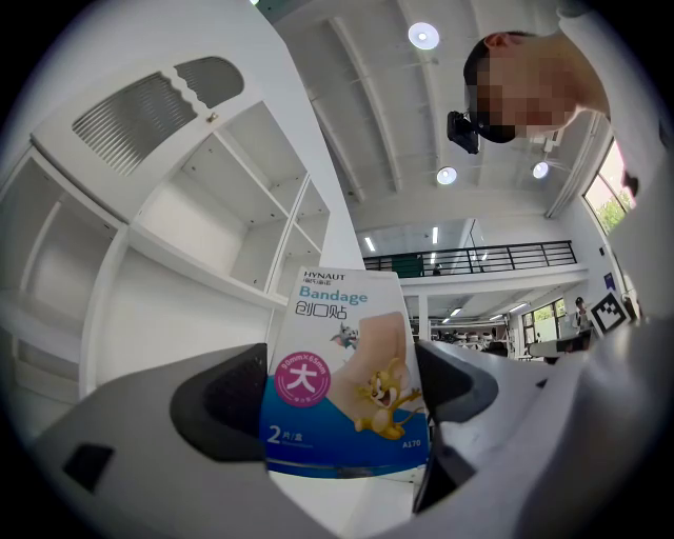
Does the spot at (x=425, y=173) sit beyond the 2.4 m mark from the camera? -> Yes
how far away is the bandage box at (x=342, y=380) from the camera in this shot
In m, please. Leave out the unit. It may not be in the frame, in which case answer "skip". -> 0.08
